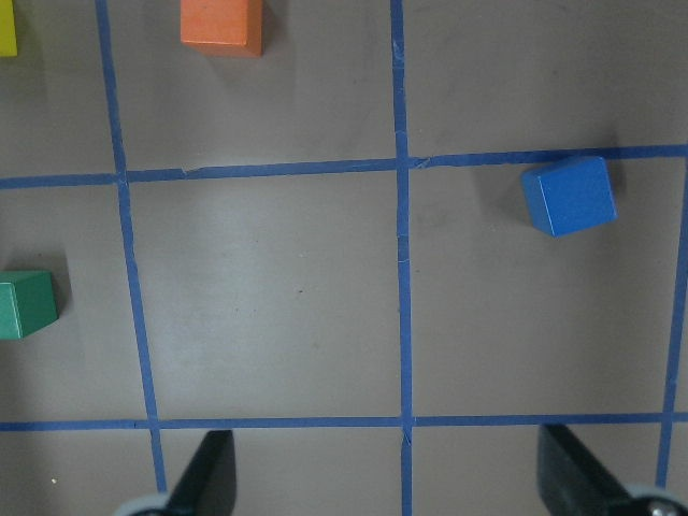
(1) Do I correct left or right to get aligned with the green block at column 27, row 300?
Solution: Looks like left.
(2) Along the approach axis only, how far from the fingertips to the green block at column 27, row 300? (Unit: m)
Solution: Roughly 0.269 meters.
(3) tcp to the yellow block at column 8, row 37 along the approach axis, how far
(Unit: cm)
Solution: Approximately 27.1 centimeters.
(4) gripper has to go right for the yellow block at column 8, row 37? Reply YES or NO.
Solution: NO.
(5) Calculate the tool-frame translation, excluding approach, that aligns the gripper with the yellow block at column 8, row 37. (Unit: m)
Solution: Shift 0.291 meters to the left and 0.211 meters up.
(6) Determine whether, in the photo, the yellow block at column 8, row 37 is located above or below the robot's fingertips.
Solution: In the photo, the yellow block at column 8, row 37 is above the robot's fingertips.
